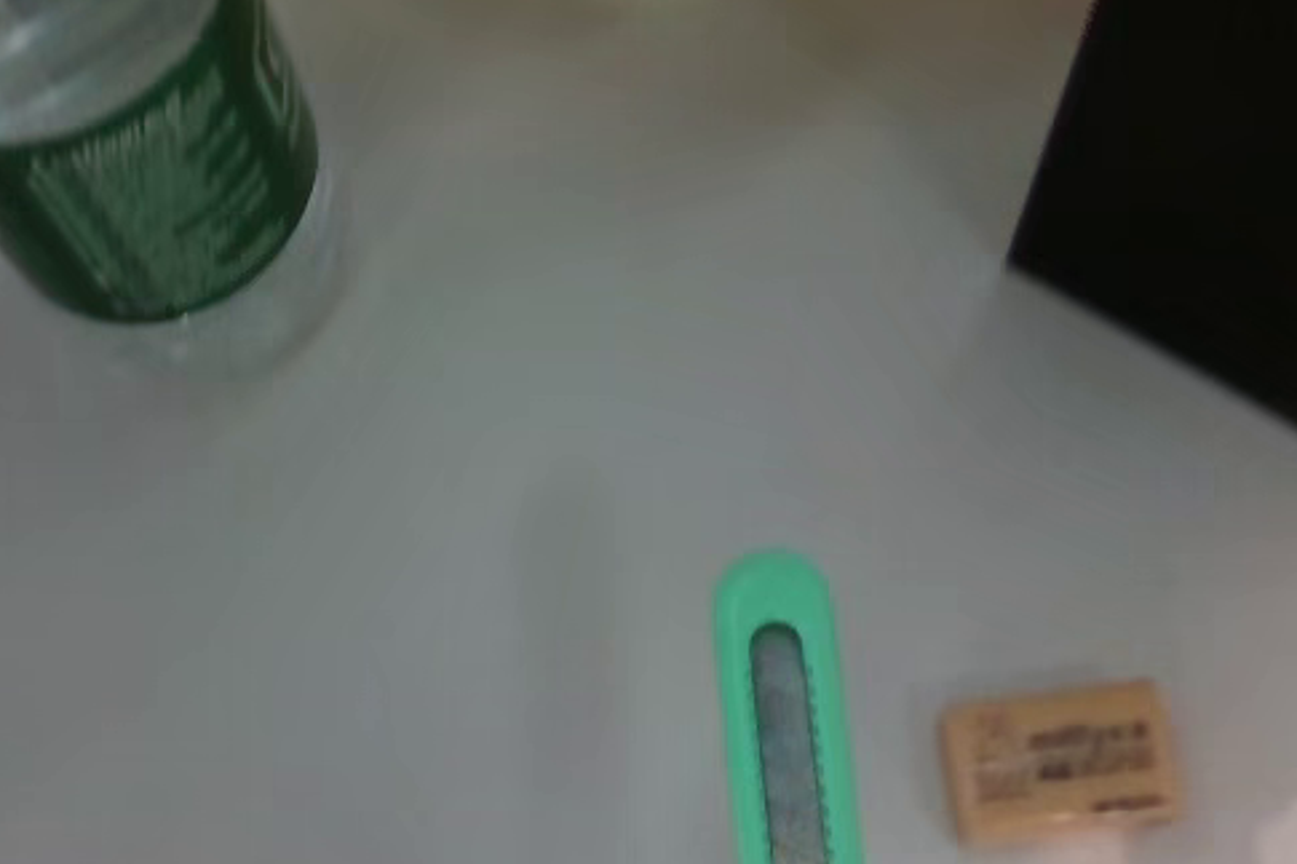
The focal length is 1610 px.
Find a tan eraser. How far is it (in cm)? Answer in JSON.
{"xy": [1060, 761], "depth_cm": 25.3}
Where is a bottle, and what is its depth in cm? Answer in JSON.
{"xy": [100, 129], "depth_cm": 22.9}
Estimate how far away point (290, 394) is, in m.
0.303
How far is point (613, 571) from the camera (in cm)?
28.5
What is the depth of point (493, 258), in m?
0.305
